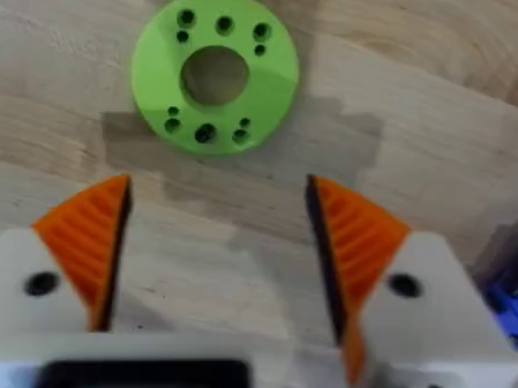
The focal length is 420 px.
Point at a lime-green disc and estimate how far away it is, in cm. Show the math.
Location: (215, 17)
Endpoints: (141, 35), (288, 109)
Size in pixels = sqrt((288 - 141)^2 + (109 - 35)^2) = 165 px
True size ≈ 8.7 cm
Distance from the camera = focal length * true size / size in pixels = 420 * 8.7 / 165 = 22.1 cm
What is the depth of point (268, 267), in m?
0.309
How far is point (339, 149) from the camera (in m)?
0.266
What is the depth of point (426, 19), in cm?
23.2
